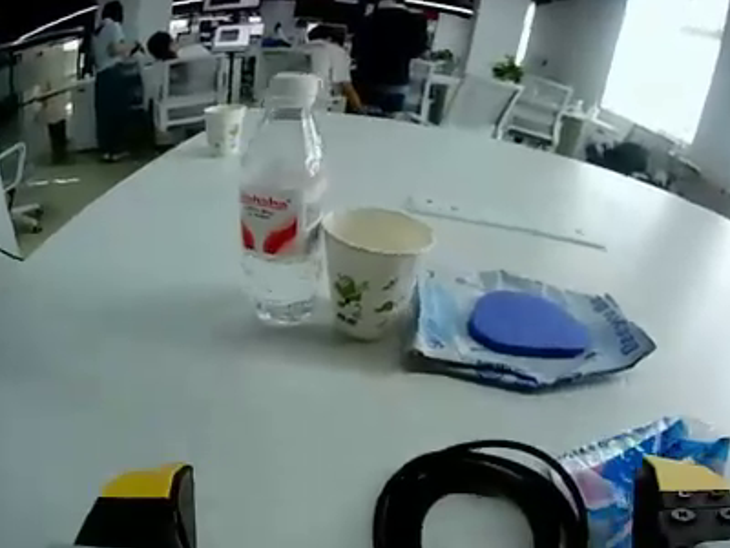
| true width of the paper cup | 6 cm |
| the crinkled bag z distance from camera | 31 cm |
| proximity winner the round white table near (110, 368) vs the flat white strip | the round white table |
